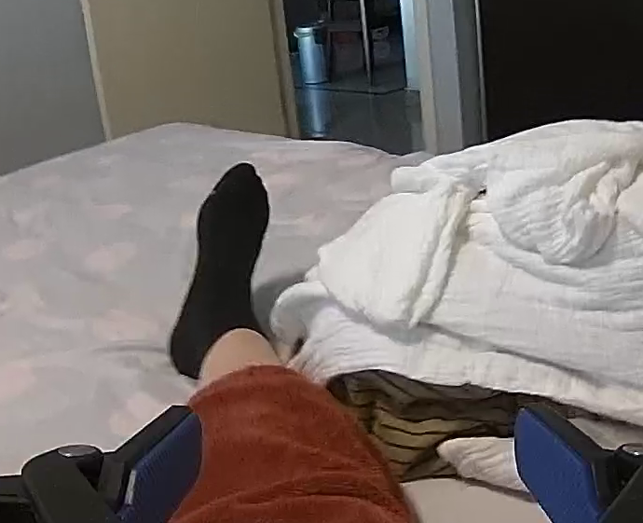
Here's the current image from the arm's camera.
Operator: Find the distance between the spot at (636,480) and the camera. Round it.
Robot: around 0.1 m
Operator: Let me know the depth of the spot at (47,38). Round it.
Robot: around 2.0 m
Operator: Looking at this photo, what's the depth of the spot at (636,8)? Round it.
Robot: around 1.6 m
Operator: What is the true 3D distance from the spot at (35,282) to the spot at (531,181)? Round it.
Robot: around 0.6 m
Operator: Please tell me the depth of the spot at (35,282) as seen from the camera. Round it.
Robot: around 0.8 m
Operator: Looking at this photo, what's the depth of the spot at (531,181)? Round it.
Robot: around 0.4 m
